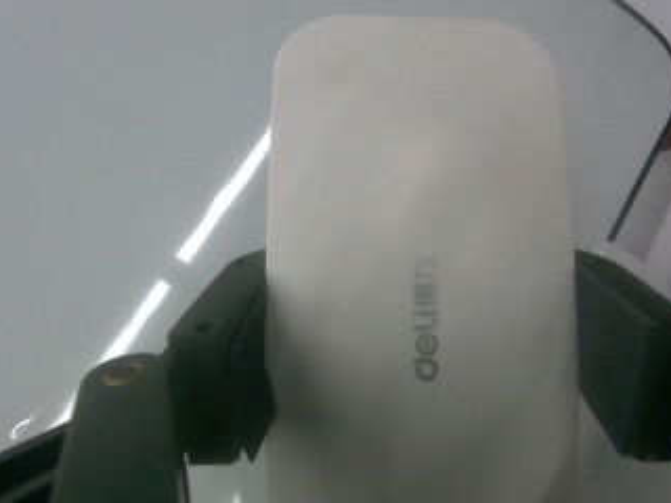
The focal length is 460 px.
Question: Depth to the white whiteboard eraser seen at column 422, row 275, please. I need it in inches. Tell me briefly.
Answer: That's 3.4 inches.

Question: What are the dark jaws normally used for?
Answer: Gripping and holding objects

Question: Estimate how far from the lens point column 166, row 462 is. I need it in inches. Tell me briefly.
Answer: Approximately 2.0 inches.

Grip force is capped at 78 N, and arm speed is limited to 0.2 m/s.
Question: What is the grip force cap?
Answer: 78 N

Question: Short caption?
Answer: Gripper holding a white object

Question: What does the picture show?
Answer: A dark two-jawed gripper holds a white, rounded rectangular object with a grey logo over a glossy pale surface.

